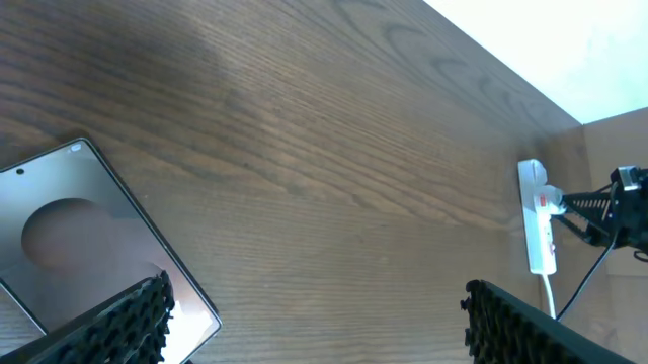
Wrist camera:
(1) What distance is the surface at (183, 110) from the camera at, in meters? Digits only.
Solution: 0.260
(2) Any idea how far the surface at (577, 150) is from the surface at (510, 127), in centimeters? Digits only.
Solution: 39.1
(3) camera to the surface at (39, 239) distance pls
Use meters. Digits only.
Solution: 0.188
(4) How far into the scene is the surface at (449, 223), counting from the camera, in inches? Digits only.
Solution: 17.8
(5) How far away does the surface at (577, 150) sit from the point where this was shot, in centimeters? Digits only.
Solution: 86.9
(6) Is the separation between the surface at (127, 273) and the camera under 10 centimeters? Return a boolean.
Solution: False
